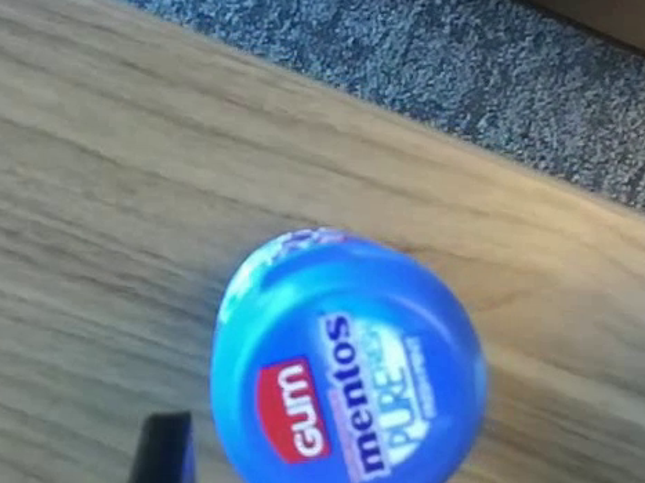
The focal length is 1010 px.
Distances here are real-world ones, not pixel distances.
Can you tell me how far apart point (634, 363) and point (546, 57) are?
777 mm

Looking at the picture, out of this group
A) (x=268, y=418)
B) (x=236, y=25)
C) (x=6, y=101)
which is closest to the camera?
(x=268, y=418)

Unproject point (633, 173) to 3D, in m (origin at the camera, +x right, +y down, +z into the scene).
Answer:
(0.311, -0.067, 1.037)

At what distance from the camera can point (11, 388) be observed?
11.35 inches

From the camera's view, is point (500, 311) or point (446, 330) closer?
point (446, 330)

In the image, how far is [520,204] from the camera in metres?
0.293

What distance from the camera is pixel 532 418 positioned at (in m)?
0.296

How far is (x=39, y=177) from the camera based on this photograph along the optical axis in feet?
0.938

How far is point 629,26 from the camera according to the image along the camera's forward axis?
961 mm

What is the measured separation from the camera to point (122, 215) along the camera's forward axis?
288 millimetres

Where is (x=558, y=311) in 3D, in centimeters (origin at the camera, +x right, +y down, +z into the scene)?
(6.8, 2.0, 29.5)

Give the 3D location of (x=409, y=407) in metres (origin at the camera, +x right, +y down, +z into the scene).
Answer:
(0.016, 0.031, 0.183)

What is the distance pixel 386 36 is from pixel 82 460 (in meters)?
0.789

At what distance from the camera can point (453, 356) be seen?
7.32 inches

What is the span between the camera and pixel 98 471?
291mm

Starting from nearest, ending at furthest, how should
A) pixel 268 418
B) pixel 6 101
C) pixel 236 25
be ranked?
pixel 268 418 → pixel 6 101 → pixel 236 25

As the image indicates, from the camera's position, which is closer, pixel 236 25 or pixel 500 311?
pixel 500 311

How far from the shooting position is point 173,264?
11.37 inches

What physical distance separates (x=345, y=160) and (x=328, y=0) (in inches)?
29.88

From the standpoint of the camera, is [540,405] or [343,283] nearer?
[343,283]

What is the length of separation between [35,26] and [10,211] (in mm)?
51

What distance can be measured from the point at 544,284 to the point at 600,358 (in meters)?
0.027

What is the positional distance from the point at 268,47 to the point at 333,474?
2.843 feet
